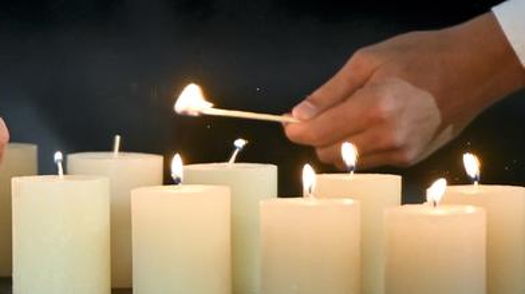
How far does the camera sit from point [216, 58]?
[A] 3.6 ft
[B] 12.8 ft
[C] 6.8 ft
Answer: [C]
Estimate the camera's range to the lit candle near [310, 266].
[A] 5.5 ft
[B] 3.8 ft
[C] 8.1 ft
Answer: [A]
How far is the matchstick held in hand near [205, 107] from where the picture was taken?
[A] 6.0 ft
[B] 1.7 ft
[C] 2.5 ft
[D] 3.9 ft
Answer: [A]
